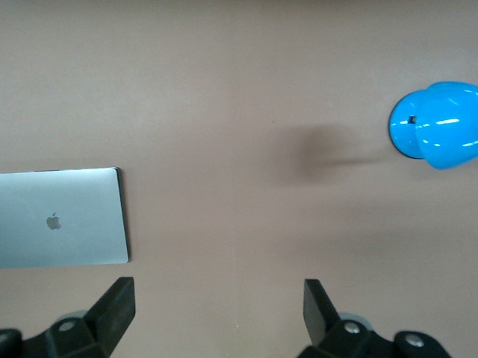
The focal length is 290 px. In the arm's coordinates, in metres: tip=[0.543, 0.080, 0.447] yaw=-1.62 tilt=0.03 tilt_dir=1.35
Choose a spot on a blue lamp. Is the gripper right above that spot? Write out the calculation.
Blue lamp: pixel (434, 121)
Spot straight below the gripper: (239, 184)
Error right in the image ≈ 0.256 m
Error up in the image ≈ 0.108 m
Image right, in the arm's axes = (cos(yaw), sin(yaw)) = (cos(-1.62), sin(-1.62)) = (-0.049, -0.999)
Image up, in the arm's axes = (-sin(yaw), cos(yaw)) = (0.999, -0.049)
Move = error right × image right + error up × image up = 0.256 × (-0.049, -0.999) + 0.108 × (0.999, -0.049) = (0.095, -0.261) m
Goal = tip + move = (0.543, 0.080) + (0.095, -0.261) = (0.638, -0.181) m
Length of the move = √(0.095² + (-0.261)²) = 0.278 m
Lined up (within 0.02 m)? 0.278 ≥ 0.02, so no
